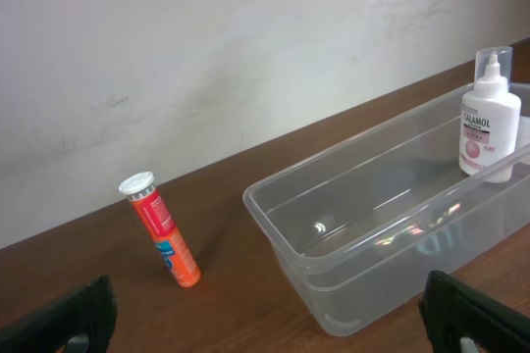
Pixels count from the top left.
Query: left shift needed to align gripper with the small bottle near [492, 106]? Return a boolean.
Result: False
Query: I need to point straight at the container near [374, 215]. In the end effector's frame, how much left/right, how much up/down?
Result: 11.9 cm to the right; 13.0 cm down.
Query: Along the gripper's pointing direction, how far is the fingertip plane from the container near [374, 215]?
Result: 24.2 cm.
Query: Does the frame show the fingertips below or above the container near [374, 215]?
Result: Below.
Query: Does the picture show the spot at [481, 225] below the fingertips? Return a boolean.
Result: False.
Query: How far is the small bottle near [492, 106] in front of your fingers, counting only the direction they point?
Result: 25.3 cm.
